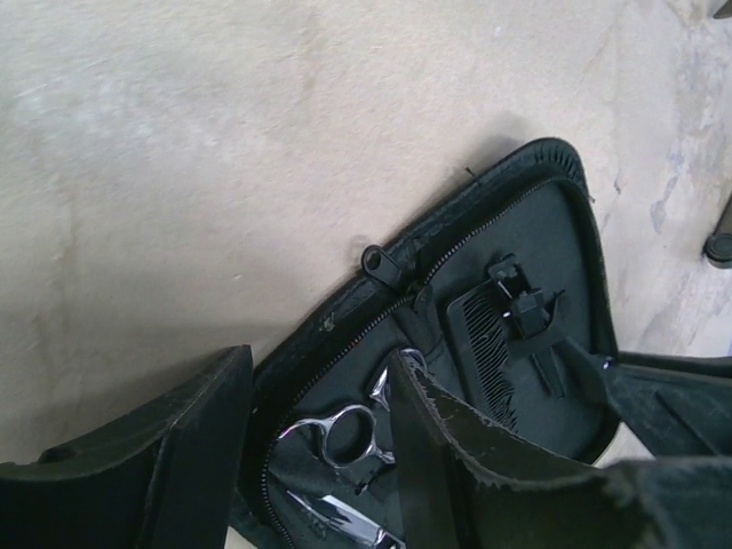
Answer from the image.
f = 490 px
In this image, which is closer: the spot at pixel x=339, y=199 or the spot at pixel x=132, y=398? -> spot at pixel x=132, y=398
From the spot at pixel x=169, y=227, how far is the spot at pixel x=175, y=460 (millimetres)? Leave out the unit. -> 68
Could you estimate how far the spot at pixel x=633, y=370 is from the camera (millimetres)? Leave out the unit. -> 257
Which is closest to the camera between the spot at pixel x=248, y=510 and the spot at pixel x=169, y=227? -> spot at pixel x=169, y=227
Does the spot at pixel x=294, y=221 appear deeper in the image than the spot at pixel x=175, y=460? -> yes
